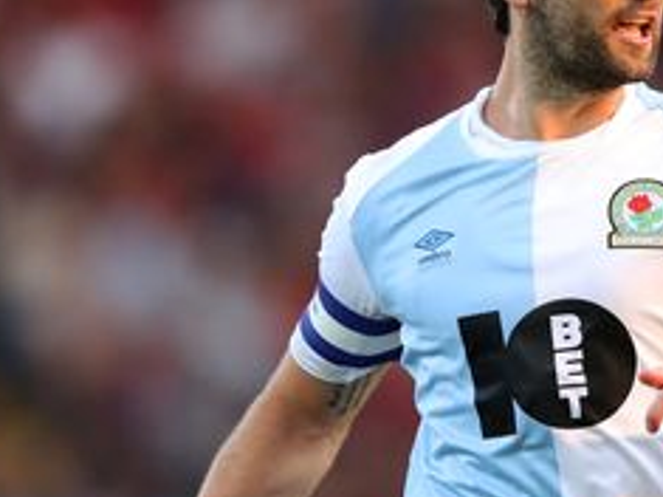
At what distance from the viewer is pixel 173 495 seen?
110ft

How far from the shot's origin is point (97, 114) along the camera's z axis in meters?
37.0

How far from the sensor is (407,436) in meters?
34.2

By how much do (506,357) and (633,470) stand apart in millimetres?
290

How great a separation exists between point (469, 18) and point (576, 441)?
2464 centimetres

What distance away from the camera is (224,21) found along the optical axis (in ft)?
127

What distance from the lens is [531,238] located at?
13.6 metres

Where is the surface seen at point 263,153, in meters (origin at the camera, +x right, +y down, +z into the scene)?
(-0.30, -0.42, 36.99)

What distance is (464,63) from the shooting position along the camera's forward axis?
123 ft

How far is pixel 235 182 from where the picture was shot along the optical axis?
36650mm

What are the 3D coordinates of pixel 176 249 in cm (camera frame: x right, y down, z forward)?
(-66, 1, 3569)

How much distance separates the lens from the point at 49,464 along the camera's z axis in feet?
112

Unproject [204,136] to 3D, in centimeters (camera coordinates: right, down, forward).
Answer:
(-56, -50, 3719)

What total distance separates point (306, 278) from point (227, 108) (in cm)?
233

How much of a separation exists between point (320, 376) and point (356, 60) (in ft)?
76.4

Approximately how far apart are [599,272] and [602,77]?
1.23 feet

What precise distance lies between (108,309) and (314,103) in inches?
104

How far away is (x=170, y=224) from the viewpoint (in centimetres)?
3581
